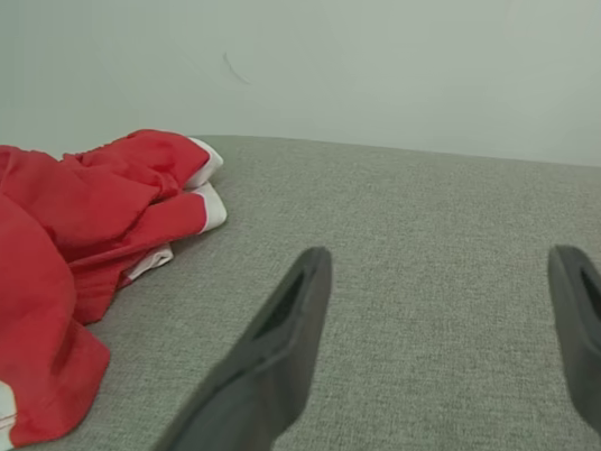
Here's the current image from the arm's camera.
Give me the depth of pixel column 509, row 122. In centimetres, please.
57.6cm
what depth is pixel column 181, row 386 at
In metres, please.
0.241m
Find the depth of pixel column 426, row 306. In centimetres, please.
26.0cm
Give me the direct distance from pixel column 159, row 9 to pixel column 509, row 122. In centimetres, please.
39.8cm
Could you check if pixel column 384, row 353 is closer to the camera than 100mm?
no
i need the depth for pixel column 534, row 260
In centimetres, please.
28.4cm
